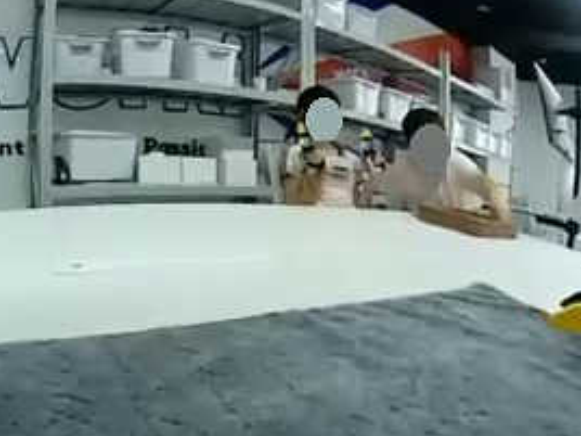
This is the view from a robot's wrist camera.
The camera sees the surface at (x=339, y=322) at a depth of 40.2 centimeters.
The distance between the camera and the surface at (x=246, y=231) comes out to 84.5 centimeters.
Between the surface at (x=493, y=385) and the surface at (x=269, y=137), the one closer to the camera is the surface at (x=493, y=385).
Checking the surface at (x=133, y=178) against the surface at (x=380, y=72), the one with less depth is the surface at (x=133, y=178).
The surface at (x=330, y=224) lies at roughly 107.8 centimeters from the camera.
